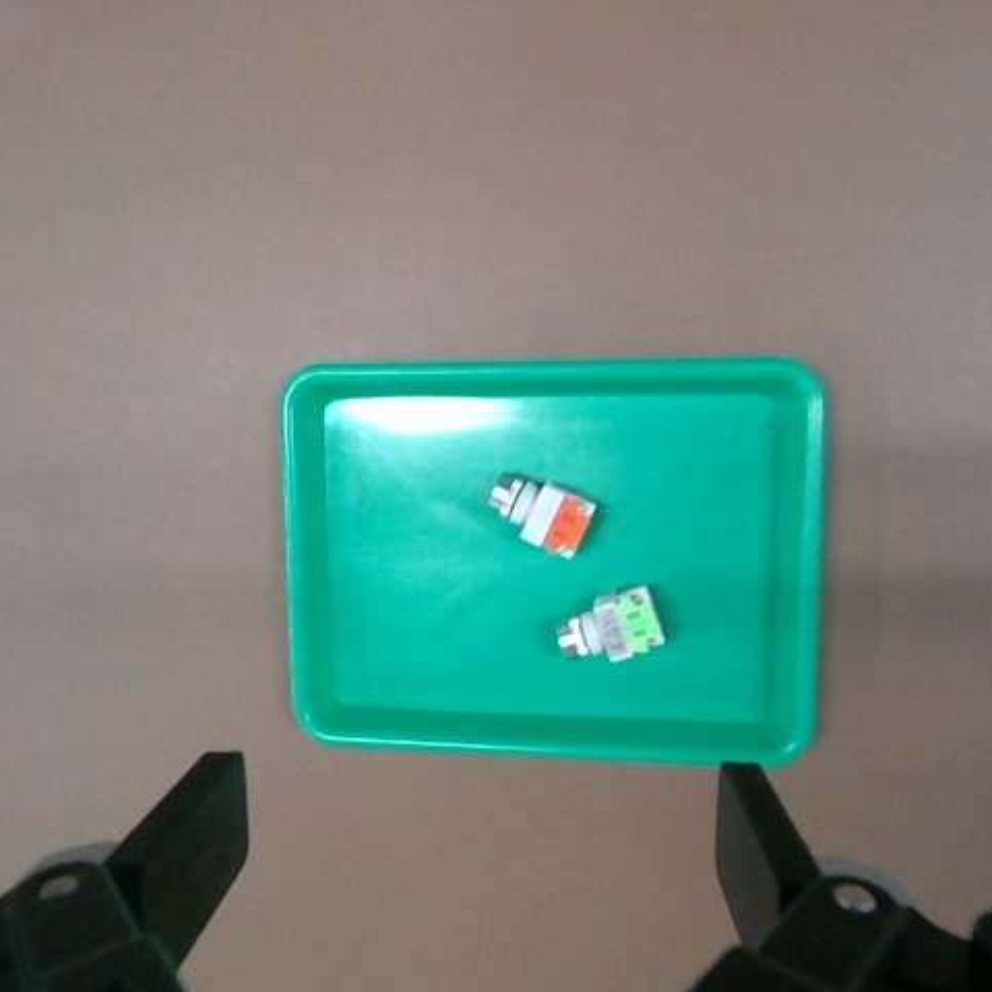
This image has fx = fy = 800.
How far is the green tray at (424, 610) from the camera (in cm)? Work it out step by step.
Actual size: about 33.8 cm
Opposite edges: (288, 562), (819, 562)
Size in pixels = 819 - 288 = 531 px
Depth = focal length * actual size / size in pixels = 800 * 33.8 / 531 = 50.9 cm
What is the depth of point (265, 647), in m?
0.559
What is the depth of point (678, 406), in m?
0.507
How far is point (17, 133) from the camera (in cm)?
54.0
